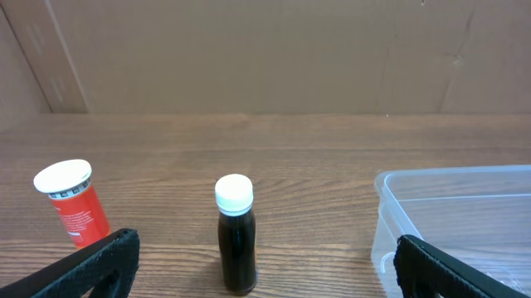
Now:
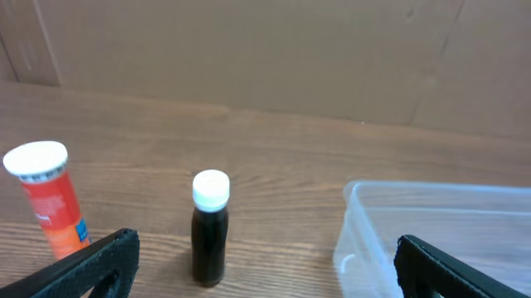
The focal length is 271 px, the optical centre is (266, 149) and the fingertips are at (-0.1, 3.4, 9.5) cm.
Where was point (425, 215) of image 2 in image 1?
[468, 203]
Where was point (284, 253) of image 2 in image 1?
[317, 256]
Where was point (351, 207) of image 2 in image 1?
[384, 199]
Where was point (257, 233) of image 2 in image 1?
[287, 237]
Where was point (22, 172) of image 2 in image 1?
[51, 190]
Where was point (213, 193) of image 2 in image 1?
[236, 196]
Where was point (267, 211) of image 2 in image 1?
[296, 213]
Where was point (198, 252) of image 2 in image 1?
[227, 259]
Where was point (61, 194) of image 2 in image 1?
[88, 209]
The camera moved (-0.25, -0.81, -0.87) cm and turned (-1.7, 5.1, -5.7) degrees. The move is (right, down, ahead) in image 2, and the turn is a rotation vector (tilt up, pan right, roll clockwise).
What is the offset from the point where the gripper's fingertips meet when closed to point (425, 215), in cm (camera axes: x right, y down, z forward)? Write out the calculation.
Same point in image 1: (468, 203)
Lens distortion: small
With the camera's turn undone = (468, 203) rotated by (1.7, -5.1, 5.7) degrees = (426, 209)
Parallax in y = 209 − 215 = -6 px, too small to triangulate
Depth ≈ 29.2 cm
Right of the camera ≈ 17.3 cm
Down from the camera ≈ 7.2 cm
Offset = (right, down, depth) − fingertips = (17.3, 7.2, 29.2) − (-0.1, 3.4, 9.5) = (17.4, 3.8, 19.7) cm
Between the fingers? no
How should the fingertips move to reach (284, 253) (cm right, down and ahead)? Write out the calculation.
Same point in image 1: (317, 256)
Lens distortion: small
With the camera's turn undone = (317, 256) rotated by (1.7, -5.1, 5.7) degrees = (282, 249)
Parallax in y = 249 − 253 = -4 px, too small to triangulate
Depth ≈ 30.0 cm
Right of the camera = (x − centre x) × depth ÷ focal length = (284 − 266) × 30.0 ÷ 271 = 2.0 cm
Down from the camera = (y − centre y) × depth ÷ focal length = (253 − 149) × 30.0 ÷ 271 = 11.5 cm
Offset = (right, down, depth) − fingertips = (2.0, 11.5, 30.0) − (-0.1, 3.4, 9.5) = (2.1, 8.1, 20.5) cm
Between the fingers? no
